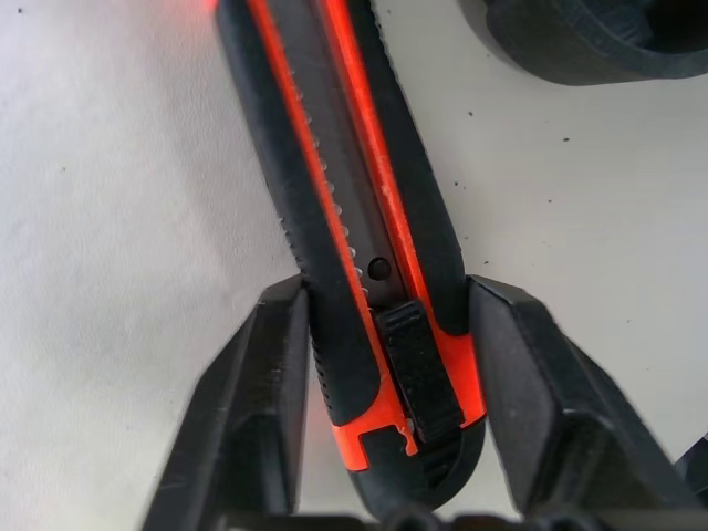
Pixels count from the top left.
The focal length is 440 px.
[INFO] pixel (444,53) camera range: 3.5 inches
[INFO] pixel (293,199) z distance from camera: 3.5 inches
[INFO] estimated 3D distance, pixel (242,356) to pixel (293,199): 1.3 inches
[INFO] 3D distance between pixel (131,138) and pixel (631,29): 4.2 inches
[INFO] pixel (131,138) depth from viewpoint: 3.3 inches
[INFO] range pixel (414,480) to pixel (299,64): 3.7 inches
